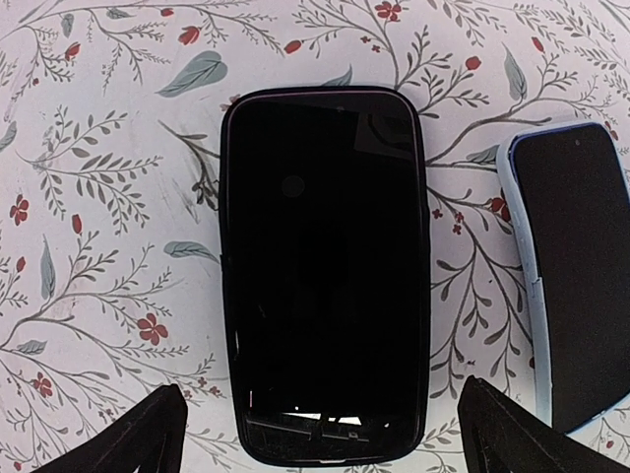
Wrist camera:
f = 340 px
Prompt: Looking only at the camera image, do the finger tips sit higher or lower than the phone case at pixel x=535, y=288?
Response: The finger tips are lower in the camera image.

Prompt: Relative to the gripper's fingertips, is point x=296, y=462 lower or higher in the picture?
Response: In the picture, point x=296, y=462 appears lower than the gripper's fingertips.

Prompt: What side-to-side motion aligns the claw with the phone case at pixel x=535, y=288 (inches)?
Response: Around 3.5 inches to the right.

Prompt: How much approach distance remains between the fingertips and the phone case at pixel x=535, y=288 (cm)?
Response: The phone case at pixel x=535, y=288: 3.5 centimeters.

